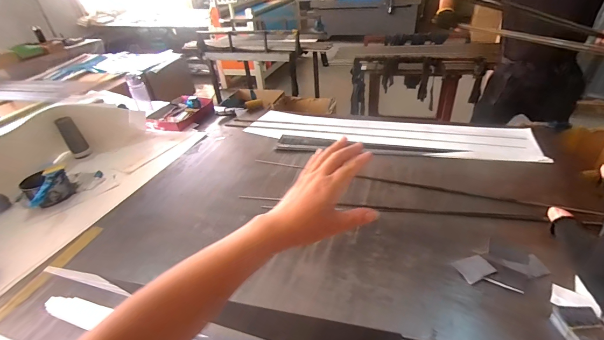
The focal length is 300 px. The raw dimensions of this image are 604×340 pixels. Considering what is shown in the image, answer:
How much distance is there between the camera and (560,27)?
138.2 centimetres

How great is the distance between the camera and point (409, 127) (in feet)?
4.35

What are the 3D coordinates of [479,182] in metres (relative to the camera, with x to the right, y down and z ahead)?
(0.625, 0.043, 1.069)

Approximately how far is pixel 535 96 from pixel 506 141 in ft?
2.08

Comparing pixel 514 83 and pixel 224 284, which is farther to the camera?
pixel 514 83

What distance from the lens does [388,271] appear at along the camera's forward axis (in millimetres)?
752

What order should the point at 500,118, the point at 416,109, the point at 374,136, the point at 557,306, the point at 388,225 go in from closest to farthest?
the point at 557,306
the point at 388,225
the point at 374,136
the point at 500,118
the point at 416,109

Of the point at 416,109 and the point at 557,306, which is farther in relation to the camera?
the point at 416,109

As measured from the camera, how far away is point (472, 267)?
0.72 m

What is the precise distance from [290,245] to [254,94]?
2495 millimetres

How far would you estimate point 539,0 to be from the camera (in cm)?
136.5

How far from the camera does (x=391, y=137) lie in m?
1.27

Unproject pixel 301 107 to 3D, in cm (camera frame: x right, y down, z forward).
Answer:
(-0.2, -49.3, 240.9)

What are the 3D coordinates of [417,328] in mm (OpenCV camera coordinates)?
(242, 333, 637)

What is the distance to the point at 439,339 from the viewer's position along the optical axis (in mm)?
610

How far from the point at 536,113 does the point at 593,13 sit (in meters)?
0.47

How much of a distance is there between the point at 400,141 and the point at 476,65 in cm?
100.6

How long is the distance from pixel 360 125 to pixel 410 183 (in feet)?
1.44

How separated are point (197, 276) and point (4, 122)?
2576mm

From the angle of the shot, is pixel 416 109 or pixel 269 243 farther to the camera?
pixel 416 109

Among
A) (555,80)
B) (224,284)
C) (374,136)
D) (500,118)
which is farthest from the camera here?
(500,118)

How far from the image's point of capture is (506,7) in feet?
4.75

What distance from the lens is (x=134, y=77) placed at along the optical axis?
65.40 inches
